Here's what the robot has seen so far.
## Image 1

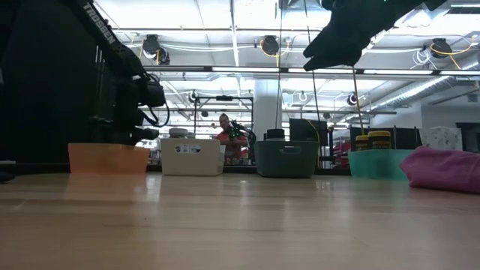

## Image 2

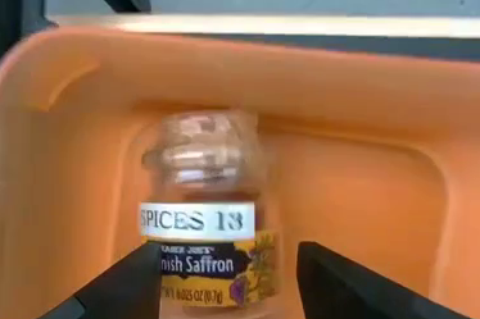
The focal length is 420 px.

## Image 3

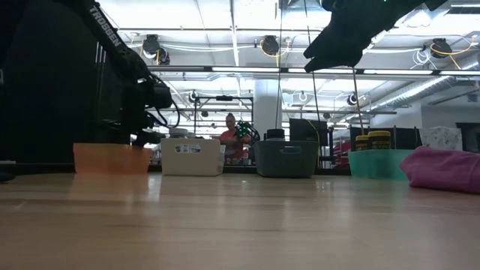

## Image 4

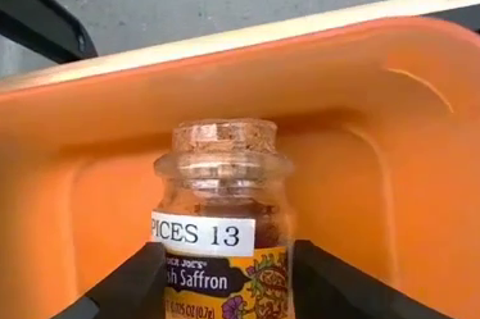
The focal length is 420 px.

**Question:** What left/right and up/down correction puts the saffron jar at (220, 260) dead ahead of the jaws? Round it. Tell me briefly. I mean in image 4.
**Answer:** 0 cm to the left and 1 cm up should do it.

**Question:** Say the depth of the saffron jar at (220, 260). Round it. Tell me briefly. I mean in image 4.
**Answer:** 9 cm from the camera.

